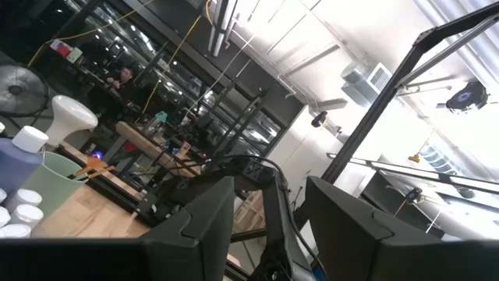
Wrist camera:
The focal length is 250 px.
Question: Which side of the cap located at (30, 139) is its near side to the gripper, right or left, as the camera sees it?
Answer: Right

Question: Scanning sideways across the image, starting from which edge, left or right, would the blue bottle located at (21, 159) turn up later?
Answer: Right

